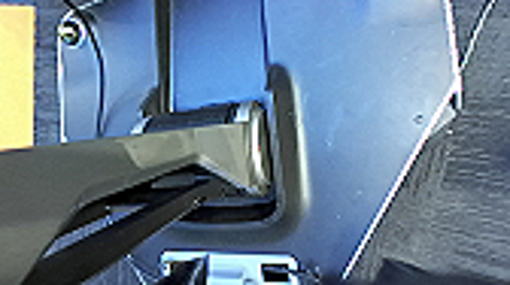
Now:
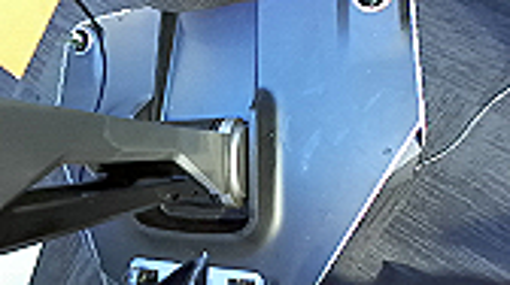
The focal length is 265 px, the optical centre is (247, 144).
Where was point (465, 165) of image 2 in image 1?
[500, 82]
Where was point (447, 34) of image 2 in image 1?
out of view
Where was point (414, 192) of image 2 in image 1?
[457, 131]
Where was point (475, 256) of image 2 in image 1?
out of view
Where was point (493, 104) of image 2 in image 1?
[503, 7]
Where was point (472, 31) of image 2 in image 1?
out of view
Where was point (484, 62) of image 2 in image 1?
out of view
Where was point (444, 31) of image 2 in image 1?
out of view
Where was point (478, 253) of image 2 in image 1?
out of view
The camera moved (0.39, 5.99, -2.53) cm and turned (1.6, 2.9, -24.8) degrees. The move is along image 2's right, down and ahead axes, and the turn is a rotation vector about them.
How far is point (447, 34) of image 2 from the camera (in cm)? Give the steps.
Same point in image 1: out of view, so can't triangulate
Depth by eye ~ 57.3 cm
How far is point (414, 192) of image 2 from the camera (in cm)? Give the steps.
Same point in image 1: (457, 131)
Lens distortion: small
With the camera's turn undone = (457, 131) rotated by (-1.6, -2.9, 24.8) degrees = (422, 222)
Disparity in y = 222 - 192 = 30 px
Pixels from centre = 222 - 144 = 78 px
Depth = (focal length * move down - pixels from centre * move ahead) / disparity = (265 * 5.99 - 78 * (-2.53)) / 30 = (1587.35 - (-197.34)) / 30 = 1784.69 / 30 = 59.5 cm
